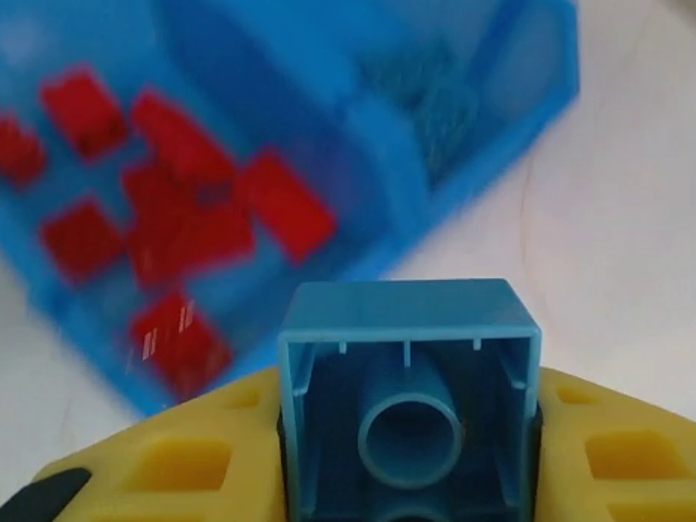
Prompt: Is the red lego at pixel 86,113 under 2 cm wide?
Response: nope

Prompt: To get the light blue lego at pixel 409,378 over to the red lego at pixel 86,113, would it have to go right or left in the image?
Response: left

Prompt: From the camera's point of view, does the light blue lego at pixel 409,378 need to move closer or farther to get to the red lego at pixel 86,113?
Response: farther

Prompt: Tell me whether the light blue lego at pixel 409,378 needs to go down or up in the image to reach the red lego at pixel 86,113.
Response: up

